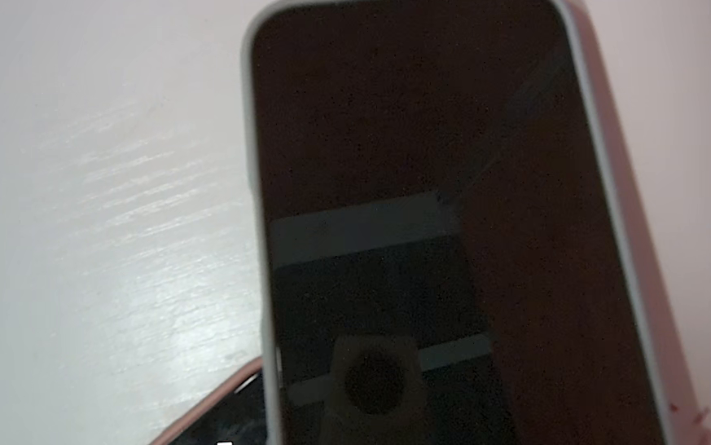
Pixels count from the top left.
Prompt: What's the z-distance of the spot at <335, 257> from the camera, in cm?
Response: Approximately 12.3 centimeters.

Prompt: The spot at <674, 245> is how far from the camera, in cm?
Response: Approximately 11.5 centimeters.

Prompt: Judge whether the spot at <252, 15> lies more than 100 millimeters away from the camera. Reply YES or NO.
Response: YES.

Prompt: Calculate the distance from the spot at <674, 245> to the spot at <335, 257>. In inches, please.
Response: Approximately 3.0 inches.

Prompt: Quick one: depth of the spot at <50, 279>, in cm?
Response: Approximately 15.3 centimeters.

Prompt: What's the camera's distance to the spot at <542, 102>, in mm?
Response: Approximately 123 millimeters.

